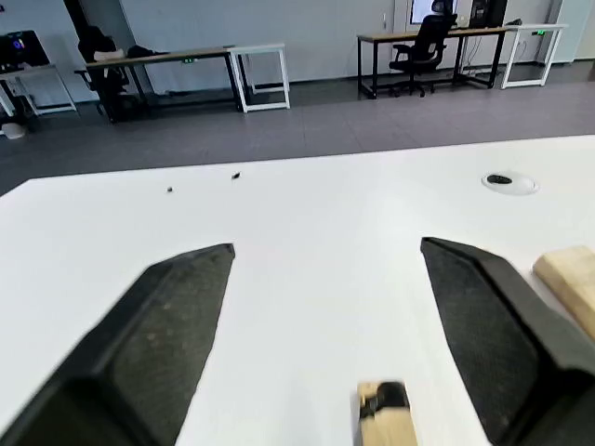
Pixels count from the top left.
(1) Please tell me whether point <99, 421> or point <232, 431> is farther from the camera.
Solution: Point <232, 431>.
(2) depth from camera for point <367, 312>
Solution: Approx. 23.4cm.
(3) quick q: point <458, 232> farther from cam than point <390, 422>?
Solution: Yes.
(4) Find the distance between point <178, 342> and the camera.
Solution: Approx. 6.5cm.
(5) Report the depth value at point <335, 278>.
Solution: Approx. 26.8cm.
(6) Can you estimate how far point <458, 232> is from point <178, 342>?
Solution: Approx. 31.1cm.
